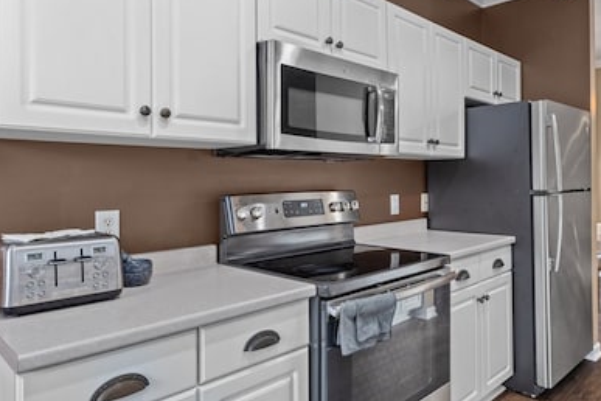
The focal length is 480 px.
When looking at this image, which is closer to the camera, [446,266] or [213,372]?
[213,372]

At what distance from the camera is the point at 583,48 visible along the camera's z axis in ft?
10.00

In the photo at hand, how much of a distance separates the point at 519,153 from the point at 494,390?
52.6 inches

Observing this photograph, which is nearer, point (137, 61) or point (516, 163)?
point (137, 61)

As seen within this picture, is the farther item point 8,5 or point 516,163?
point 516,163

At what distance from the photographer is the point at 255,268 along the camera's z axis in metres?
1.91

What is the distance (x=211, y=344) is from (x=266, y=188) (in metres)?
1.01

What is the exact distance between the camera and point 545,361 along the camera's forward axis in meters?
2.57

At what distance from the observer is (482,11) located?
11.8 ft

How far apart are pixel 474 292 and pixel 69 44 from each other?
199 centimetres

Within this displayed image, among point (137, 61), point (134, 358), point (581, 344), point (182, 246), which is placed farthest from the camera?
point (581, 344)

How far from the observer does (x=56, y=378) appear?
3.64 ft

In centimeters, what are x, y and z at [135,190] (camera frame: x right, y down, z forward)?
(-59, -4, 187)

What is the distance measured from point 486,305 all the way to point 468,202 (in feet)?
2.23

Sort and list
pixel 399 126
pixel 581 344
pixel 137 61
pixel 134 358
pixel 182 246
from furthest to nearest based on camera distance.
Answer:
1. pixel 581 344
2. pixel 399 126
3. pixel 182 246
4. pixel 137 61
5. pixel 134 358

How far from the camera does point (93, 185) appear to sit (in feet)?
5.83

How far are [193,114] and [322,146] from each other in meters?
0.53

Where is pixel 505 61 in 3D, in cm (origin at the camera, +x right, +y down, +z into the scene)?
(145, -99, 319)

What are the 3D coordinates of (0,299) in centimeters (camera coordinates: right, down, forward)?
(-74, 25, 134)

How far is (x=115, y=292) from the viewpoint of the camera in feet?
4.82

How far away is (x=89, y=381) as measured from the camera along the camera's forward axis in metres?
1.15

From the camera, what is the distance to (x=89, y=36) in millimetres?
1466

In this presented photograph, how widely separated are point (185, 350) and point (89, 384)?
0.74 feet
